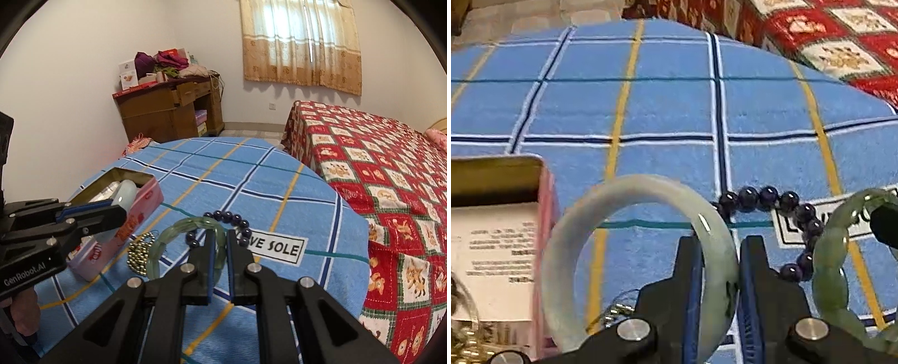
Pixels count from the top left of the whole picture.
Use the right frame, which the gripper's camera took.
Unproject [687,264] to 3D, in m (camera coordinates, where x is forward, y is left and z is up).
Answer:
(0.107, -0.003, -0.021)

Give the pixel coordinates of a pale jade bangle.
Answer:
[605,211]

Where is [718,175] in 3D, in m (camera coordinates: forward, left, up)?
(0.288, -0.030, 0.005)

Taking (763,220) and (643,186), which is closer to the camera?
(643,186)

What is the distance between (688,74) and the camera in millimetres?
366

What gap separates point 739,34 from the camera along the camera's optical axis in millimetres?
676

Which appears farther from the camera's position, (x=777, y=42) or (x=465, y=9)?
(x=465, y=9)

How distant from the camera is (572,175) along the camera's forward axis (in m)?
0.28

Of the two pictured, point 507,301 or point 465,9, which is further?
point 465,9

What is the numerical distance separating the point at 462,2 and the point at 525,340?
6.803ft

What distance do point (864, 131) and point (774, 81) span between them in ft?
0.32

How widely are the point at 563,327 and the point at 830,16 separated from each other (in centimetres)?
55.3

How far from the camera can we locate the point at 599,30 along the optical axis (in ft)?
1.40

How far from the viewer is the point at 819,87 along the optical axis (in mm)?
348

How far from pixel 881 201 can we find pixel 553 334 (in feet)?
0.45

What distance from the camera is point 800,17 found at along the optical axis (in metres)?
0.53

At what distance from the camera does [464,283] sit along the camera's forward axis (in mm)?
219

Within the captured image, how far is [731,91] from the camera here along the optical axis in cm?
34.7
